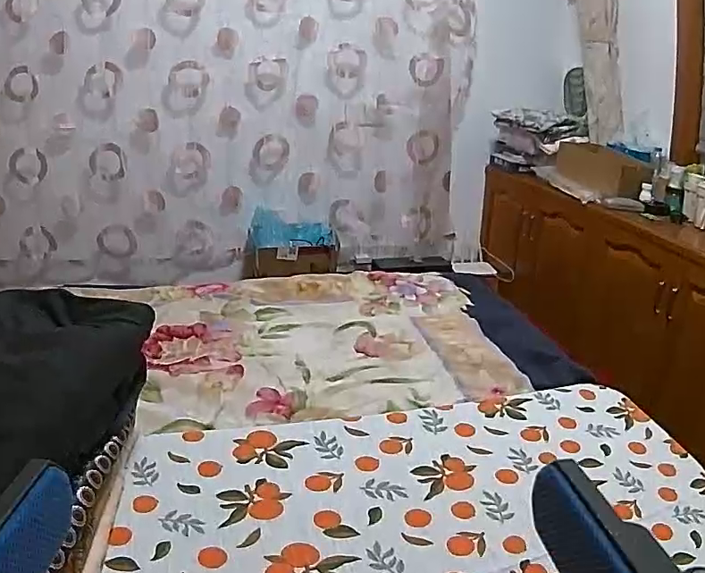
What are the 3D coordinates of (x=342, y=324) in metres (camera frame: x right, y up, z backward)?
(-0.023, -0.088, -1.297)

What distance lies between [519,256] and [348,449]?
1.856 meters

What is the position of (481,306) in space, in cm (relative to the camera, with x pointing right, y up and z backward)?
(34.0, -5.0, -142.9)

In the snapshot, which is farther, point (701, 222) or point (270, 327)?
point (701, 222)

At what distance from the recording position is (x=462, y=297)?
4.833 ft

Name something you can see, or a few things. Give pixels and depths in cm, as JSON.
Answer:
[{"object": "orange-print sheet", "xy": [368, 572], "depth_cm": 33.7}]

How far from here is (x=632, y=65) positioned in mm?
1873

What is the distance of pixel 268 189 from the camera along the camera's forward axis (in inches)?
81.84

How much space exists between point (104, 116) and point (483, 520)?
1.902 m

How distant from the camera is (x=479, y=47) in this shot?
6.940 ft

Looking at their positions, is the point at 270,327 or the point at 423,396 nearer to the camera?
the point at 423,396

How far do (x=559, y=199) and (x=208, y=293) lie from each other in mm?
1263

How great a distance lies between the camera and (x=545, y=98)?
7.487 feet

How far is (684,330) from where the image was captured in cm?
133.7

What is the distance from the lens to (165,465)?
1.380ft

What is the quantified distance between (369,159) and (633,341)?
1.195m

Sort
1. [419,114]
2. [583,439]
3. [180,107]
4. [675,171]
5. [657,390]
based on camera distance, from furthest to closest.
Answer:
[419,114] → [180,107] → [675,171] → [657,390] → [583,439]

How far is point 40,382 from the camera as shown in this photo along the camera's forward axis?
0.320 m
